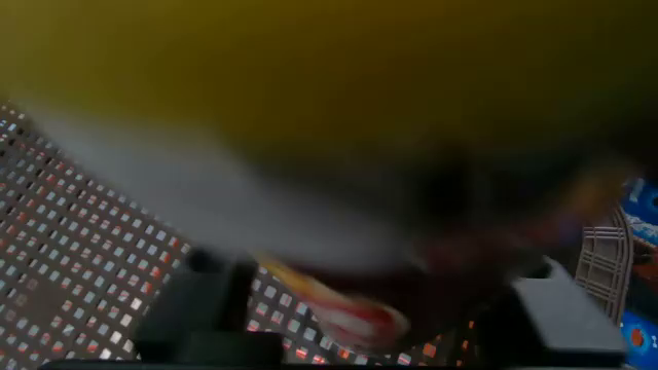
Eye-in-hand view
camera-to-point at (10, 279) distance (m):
0.244
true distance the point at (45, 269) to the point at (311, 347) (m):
0.206
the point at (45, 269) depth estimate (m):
0.245
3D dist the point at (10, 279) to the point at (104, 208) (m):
0.081
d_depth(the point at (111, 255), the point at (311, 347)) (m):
0.036
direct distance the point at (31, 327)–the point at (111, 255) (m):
0.070
